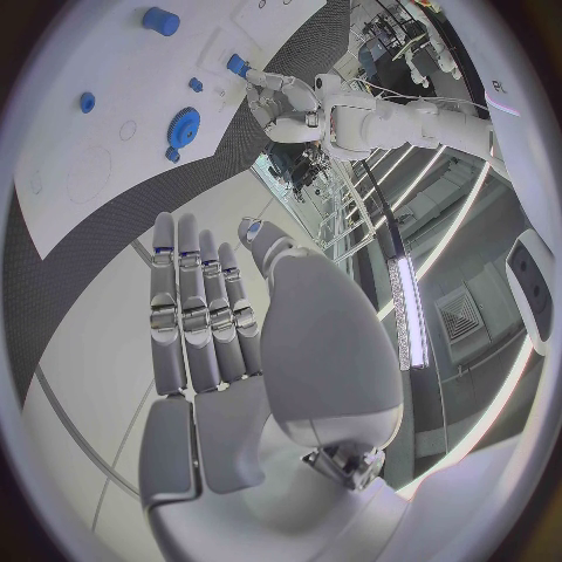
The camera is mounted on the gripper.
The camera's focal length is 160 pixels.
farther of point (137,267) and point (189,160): point (137,267)
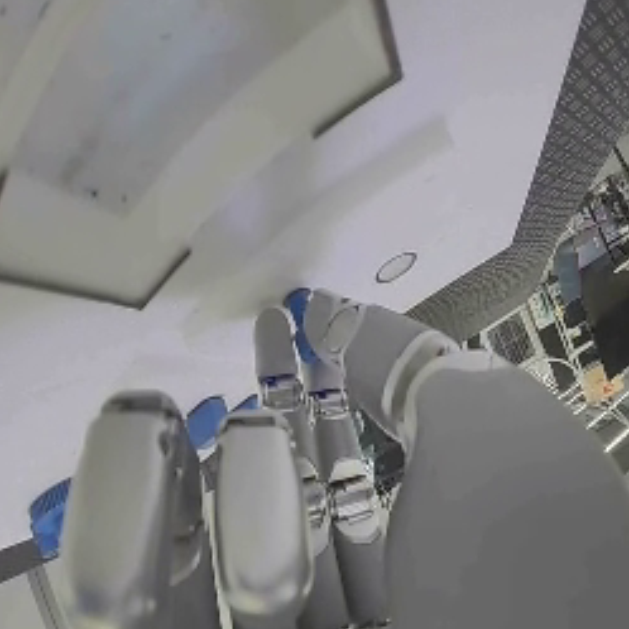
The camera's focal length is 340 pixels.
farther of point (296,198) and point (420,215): point (420,215)
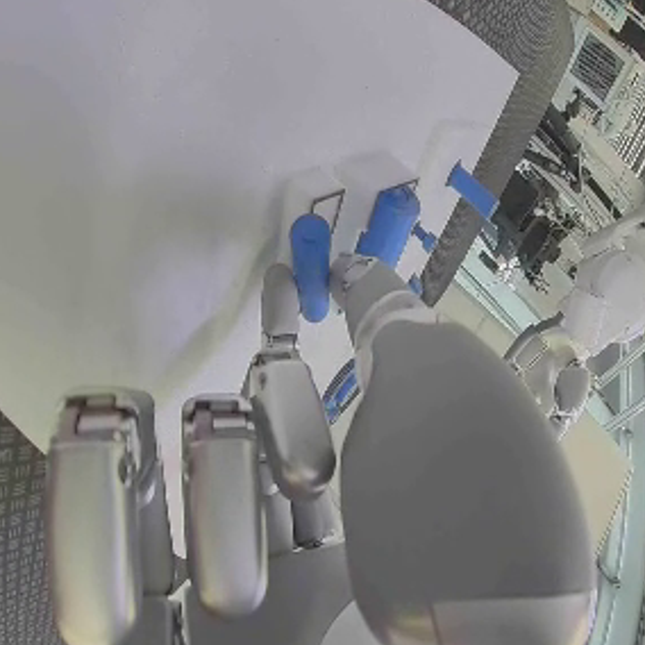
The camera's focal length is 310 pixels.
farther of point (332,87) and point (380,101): point (380,101)
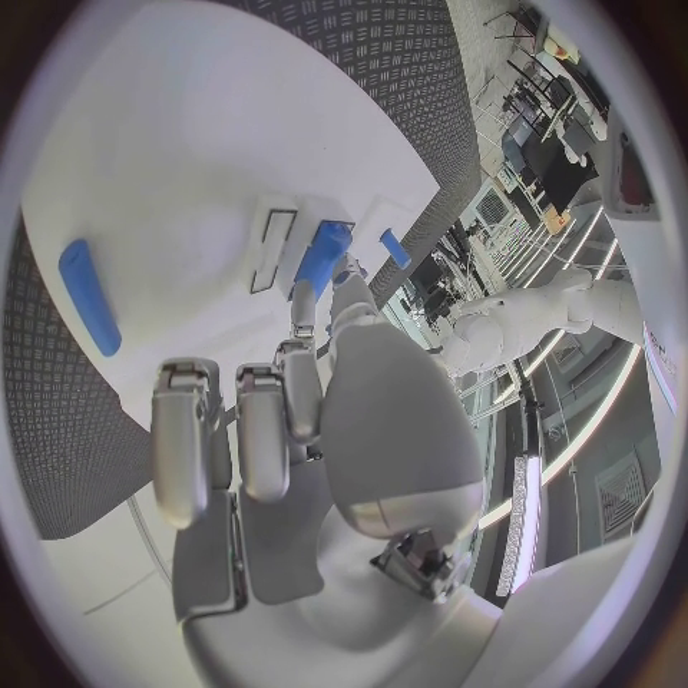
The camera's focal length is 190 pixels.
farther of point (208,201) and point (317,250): point (317,250)
